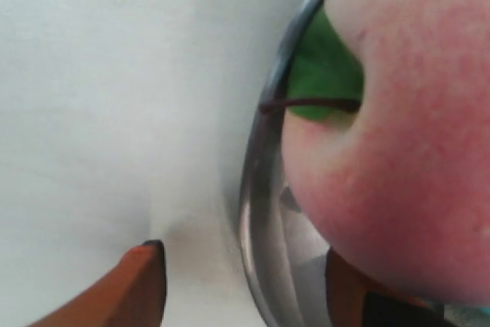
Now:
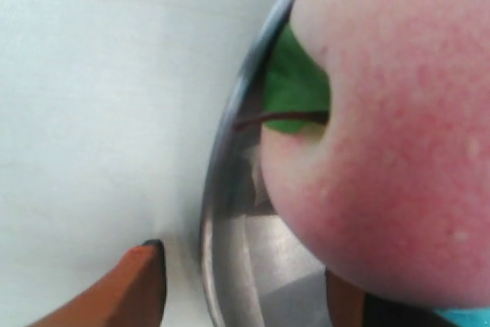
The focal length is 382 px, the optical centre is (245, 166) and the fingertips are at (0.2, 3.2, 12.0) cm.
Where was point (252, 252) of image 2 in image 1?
[285, 226]
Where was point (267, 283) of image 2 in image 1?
[298, 253]
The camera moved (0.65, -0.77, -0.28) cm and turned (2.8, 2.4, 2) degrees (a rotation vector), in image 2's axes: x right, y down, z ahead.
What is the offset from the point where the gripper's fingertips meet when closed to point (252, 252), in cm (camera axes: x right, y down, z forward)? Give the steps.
In image 1: (285, 226)
Lens distortion: small
Corrected for the turn = (285, 226) rotated by (-2.8, -2.4, -2) degrees = (272, 244)
Shift in x = 272 - 252 = 20 px
Pixels from centre = 272 - 245 = 27 px
Depth = (focal length * move right - pixels from centre * move ahead) / shift = (382 * 0.65 - 27 * (-0.28)) / 20 = (248.3 - (-7.56)) / 20 = 255.86 / 20 = 12.8 cm
Right of the camera = (x - centre x) * depth / focal length = (252 - 245) * 12.8 / 382 = 0.2 cm
Down from the camera = (y - centre y) * depth / focal length = (252 - 166) * 12.8 / 382 = 2.9 cm
Offset = (right, down, depth) - fingertips = (0.2, 2.9, 12.8) - (0.2, 3.2, 12.0) = (0.0, -0.3, 0.8) cm
Between the fingers? maybe
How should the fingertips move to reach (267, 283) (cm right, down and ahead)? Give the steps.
In image 1: (298, 253)
Lens distortion: small
Corrected for the turn = (298, 253) rotated by (-2.8, -2.4, -2) degrees = (286, 271)
Shift in x = 286 - 267 = 19 px
Pixels from centre = 286 - 245 = 41 px
Depth = (focal length * move right - pixels from centre * move ahead) / shift = (382 * 0.65 - 41 * (-0.28)) / 19 = (248.3 - (-11.48)) / 19 = 259.78 / 19 = 13.7 cm
Right of the camera = (x - centre x) * depth / focal length = (267 - 245) * 13.7 / 382 = 0.8 cm
Down from the camera = (y - centre y) * depth / focal length = (283 - 166) * 13.7 / 382 = 4.2 cm
Offset = (right, down, depth) - fingertips = (0.8, 4.2, 13.7) - (0.2, 3.2, 12.0) = (0.6, 1.0, 1.7) cm
Between the fingers? maybe
